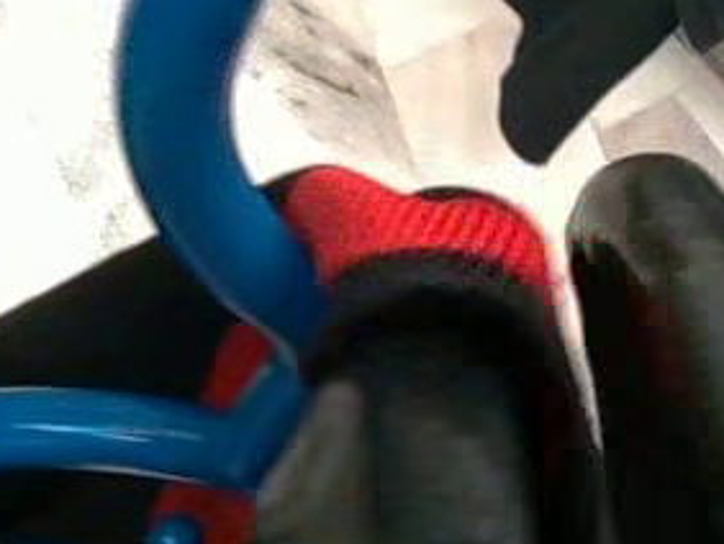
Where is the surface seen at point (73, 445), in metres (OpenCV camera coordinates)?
(-0.031, 0.019, 0.112)

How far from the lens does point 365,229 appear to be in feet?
0.25

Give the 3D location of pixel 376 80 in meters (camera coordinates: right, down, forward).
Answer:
(0.017, -0.219, 1.193)

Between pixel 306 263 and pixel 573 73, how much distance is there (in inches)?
35.53

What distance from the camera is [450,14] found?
1292mm

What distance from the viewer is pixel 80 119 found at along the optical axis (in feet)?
3.37

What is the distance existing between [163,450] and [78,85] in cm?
98.4

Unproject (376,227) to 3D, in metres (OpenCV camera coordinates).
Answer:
(0.001, -0.003, 0.075)

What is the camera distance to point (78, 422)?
11.2 centimetres

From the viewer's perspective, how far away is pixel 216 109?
0.226ft

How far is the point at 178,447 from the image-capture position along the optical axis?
110 millimetres

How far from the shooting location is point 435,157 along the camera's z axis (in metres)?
1.18

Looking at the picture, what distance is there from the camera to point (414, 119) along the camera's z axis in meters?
1.19

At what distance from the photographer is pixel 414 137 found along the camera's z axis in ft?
3.88
